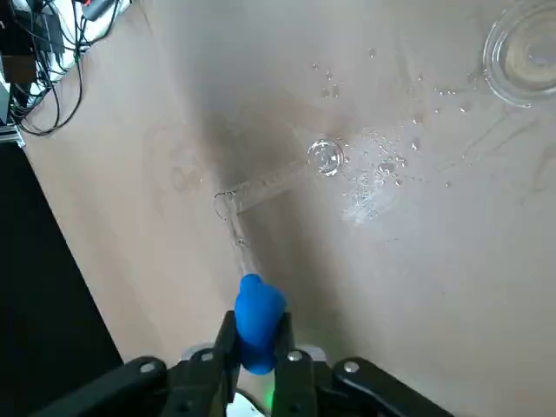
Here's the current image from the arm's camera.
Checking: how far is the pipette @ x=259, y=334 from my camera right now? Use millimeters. Approx. 132 mm.
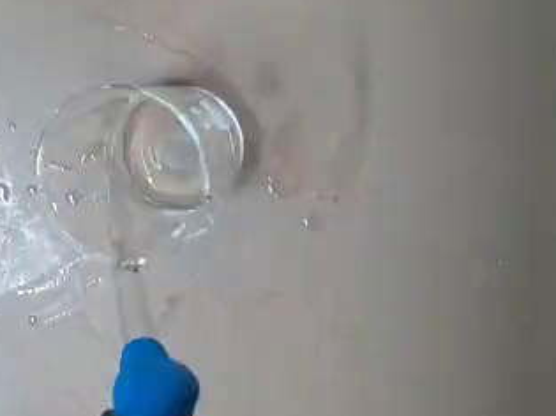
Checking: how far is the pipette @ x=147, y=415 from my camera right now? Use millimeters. Approx. 134 mm.
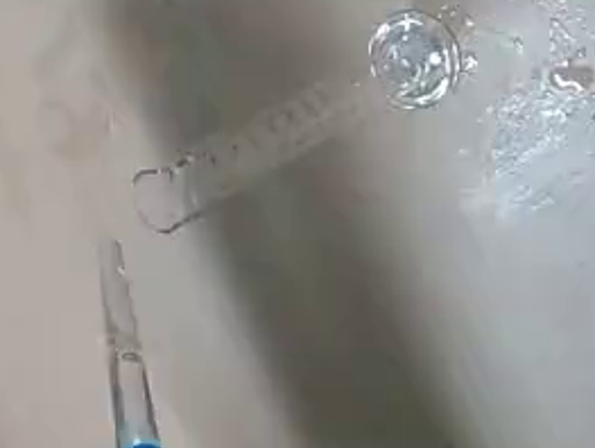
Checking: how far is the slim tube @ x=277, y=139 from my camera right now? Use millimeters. Approx. 640 mm.
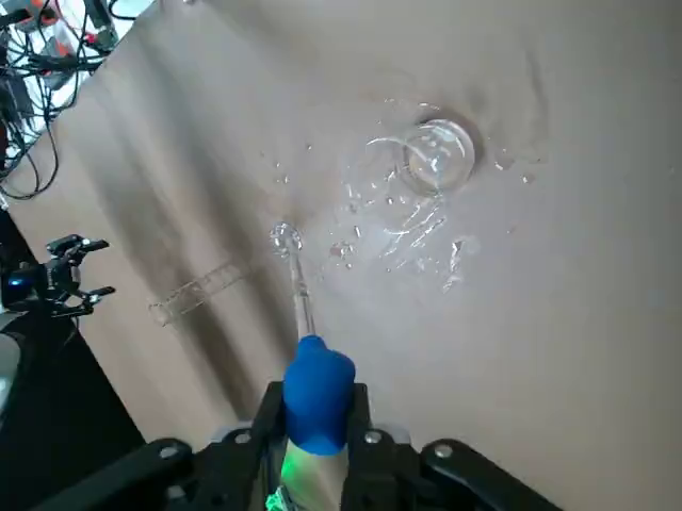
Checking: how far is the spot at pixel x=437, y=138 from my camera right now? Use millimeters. Approx. 456 mm.
